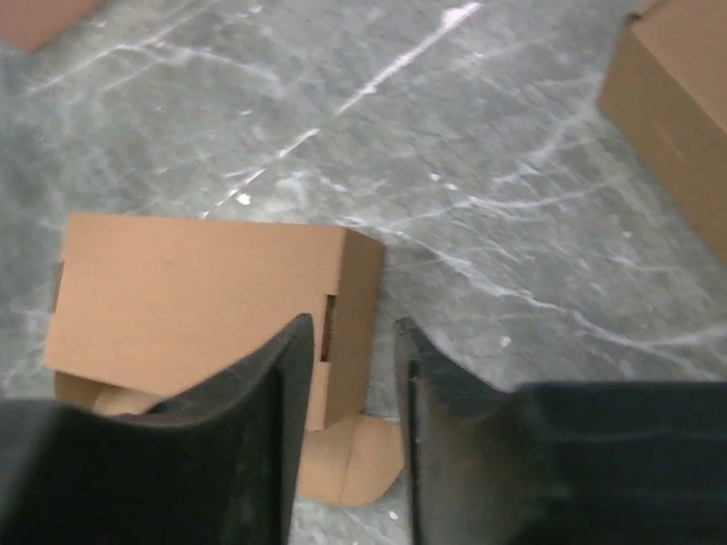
distance the surface at [578, 93] to the surface at [243, 403] = 0.221 m
viewer distance to the surface at [481, 300] = 0.227 m
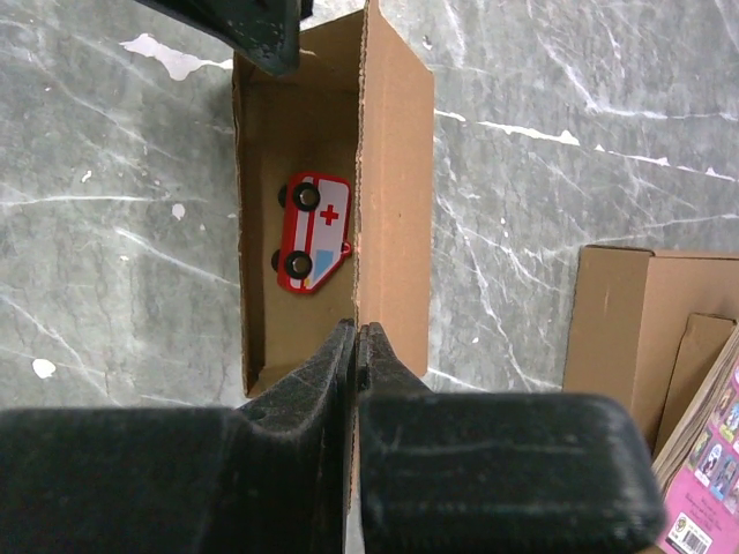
distance the surface at [68, 121] to the surface at [122, 22] = 0.059 m
viewer distance to the surface at [326, 39] = 0.213 m
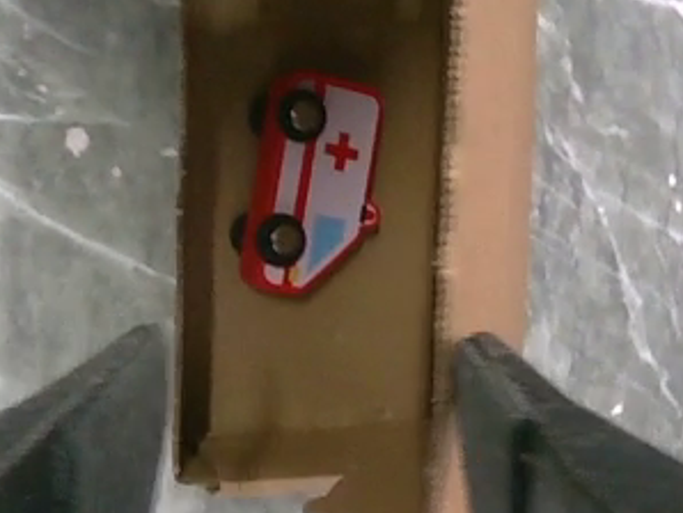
distance the surface at [85, 445] to the surface at [308, 111] = 0.185 m
viewer distance to the surface at [85, 445] = 0.106 m
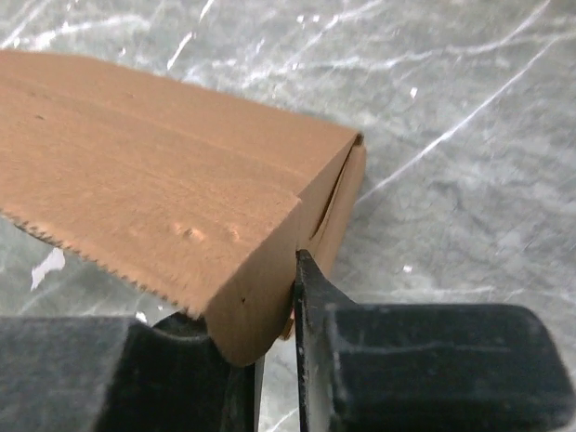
distance the surface at [340, 138] to the surface at [463, 96] = 0.092 m
viewer distance to the surface at [463, 96] = 0.216 m
